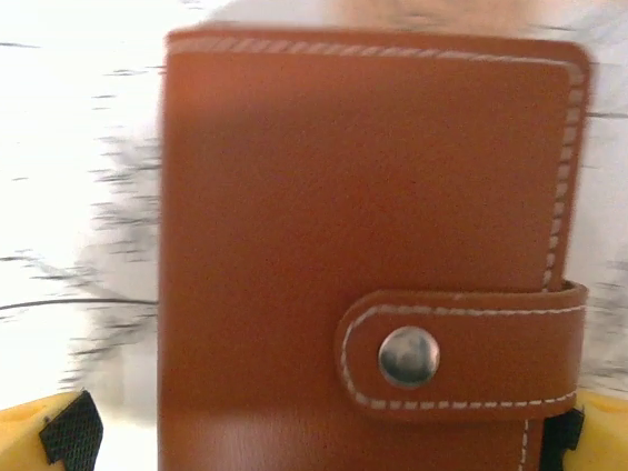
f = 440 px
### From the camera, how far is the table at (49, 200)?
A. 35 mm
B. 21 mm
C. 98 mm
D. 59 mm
C

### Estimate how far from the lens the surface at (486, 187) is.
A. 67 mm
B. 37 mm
A

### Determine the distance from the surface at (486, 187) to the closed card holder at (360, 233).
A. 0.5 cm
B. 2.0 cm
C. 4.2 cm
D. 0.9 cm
B

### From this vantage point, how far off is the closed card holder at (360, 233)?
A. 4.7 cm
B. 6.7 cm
B

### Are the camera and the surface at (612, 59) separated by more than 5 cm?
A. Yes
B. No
A

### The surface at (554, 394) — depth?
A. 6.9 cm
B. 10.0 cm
A

